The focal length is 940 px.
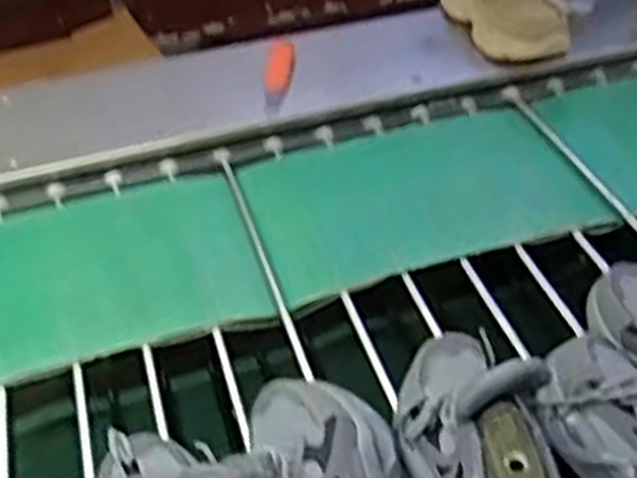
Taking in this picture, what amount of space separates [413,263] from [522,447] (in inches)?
15.44

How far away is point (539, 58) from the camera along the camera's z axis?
133.9 centimetres

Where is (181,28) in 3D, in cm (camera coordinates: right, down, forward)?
(-39.1, -60.9, 272.9)

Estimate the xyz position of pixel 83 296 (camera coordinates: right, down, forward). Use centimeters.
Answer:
(-24.8, 6.1, 102.7)

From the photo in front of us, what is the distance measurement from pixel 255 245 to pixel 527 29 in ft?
1.79

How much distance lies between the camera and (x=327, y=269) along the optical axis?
1048 millimetres

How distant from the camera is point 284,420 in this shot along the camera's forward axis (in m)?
0.80

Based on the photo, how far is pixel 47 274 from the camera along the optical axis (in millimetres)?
1055

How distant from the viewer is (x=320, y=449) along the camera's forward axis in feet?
2.46

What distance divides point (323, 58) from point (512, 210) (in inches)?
22.27

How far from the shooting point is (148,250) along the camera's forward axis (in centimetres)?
107.4

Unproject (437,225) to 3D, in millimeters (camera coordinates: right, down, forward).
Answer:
(143, -17, 1108)

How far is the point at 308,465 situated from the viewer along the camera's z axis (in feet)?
2.43

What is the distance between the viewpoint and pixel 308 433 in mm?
769

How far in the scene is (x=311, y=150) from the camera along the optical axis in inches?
48.93

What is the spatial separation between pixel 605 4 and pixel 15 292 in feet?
3.15

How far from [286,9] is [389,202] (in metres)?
1.77

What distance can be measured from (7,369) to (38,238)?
197 millimetres
